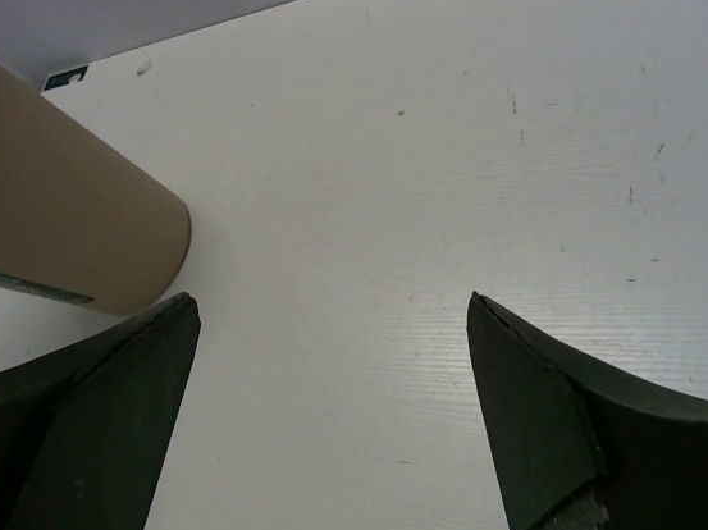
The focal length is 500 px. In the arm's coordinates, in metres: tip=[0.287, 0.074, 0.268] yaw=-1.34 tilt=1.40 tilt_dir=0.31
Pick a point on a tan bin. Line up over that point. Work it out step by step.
Tan bin: pixel (53, 216)
Where the gripper would land: (498, 430)
Gap right in the picture ≈ -0.302 m
Gap up in the picture ≈ 0.156 m
Picture right, in the arm's axes = (cos(yaw), sin(yaw)) = (cos(-1.34), sin(-1.34)) = (0.229, -0.973)
Picture up, in the arm's axes = (-sin(yaw), cos(yaw)) = (0.973, 0.229)
Move = gap right · picture right + gap up · picture up = -0.302 · (0.229, -0.973) + 0.156 · (0.973, 0.229) = (0.083, 0.330) m
New position = tip + move = (0.287, 0.074) + (0.083, 0.330) = (0.370, 0.404) m
Distance to move = √(0.083² + 0.330²) = 0.340 m
Lined up before the move (within 0.02 m)? 0.340 ≥ 0.02, so no
